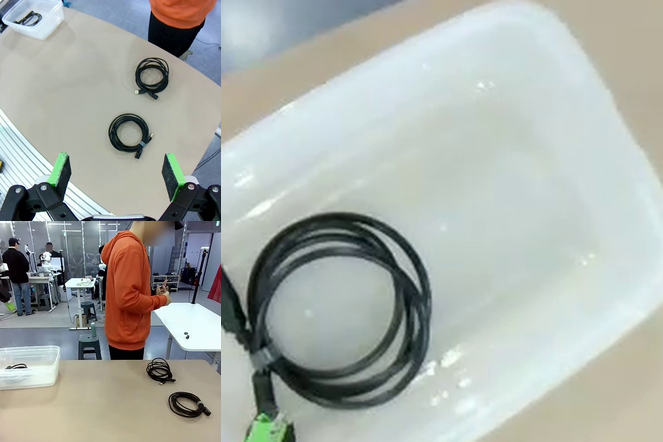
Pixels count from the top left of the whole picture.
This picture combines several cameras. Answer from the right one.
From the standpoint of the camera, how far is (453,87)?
1.585ft

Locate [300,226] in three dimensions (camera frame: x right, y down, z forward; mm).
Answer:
(-95, 3, 458)

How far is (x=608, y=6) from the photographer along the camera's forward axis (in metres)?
0.527

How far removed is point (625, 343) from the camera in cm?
51.9

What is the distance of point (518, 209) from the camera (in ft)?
1.643

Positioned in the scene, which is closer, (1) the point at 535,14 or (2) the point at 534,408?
(1) the point at 535,14

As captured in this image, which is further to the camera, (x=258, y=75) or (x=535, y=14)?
(x=258, y=75)

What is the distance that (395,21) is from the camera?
0.501 m

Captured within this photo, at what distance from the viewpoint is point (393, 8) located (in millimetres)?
502

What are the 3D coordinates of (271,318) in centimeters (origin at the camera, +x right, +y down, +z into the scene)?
(-11.8, 6.6, 46.7)

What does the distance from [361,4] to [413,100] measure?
101.4cm

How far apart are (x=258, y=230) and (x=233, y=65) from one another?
3.262 ft

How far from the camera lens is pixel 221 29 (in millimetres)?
1359

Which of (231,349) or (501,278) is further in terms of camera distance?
(501,278)

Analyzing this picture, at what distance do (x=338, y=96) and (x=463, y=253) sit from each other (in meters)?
0.161

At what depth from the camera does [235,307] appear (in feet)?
1.445

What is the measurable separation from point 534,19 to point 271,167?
188 mm

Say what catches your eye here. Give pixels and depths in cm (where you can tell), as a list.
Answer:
- cable (338,307)
- bin (526,190): 50.2 cm
